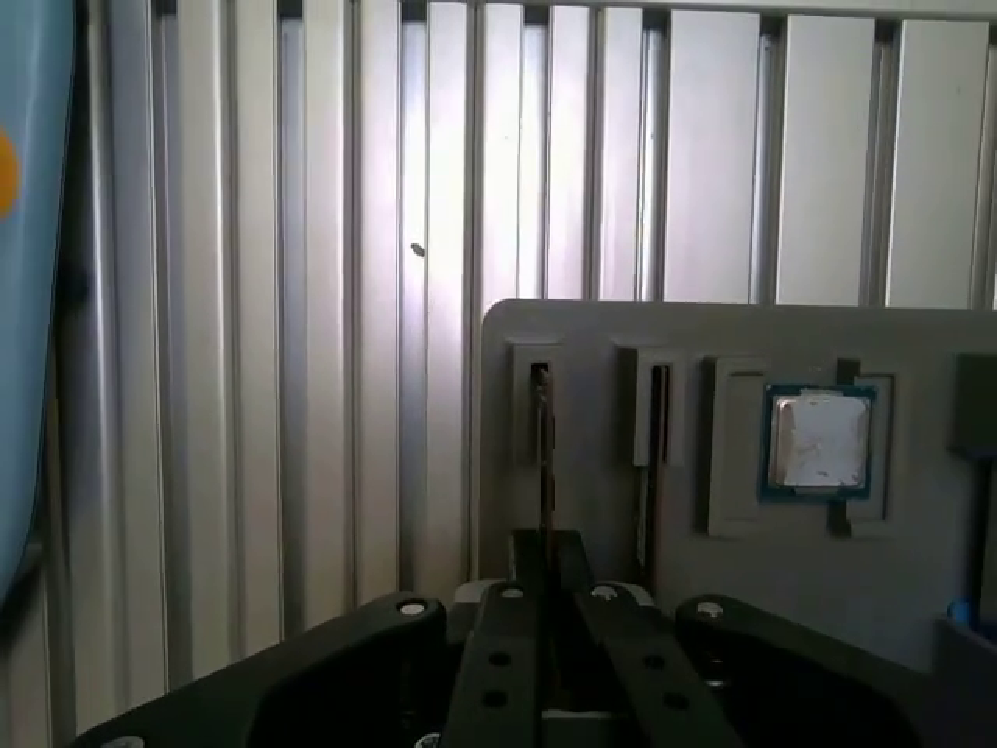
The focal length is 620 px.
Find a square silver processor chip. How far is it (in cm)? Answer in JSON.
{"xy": [818, 440], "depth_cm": 19.6}
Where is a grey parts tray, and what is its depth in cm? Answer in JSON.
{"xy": [866, 569], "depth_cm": 21.1}
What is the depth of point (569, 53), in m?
0.202
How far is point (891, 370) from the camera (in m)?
0.197
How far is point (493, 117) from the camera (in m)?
0.202
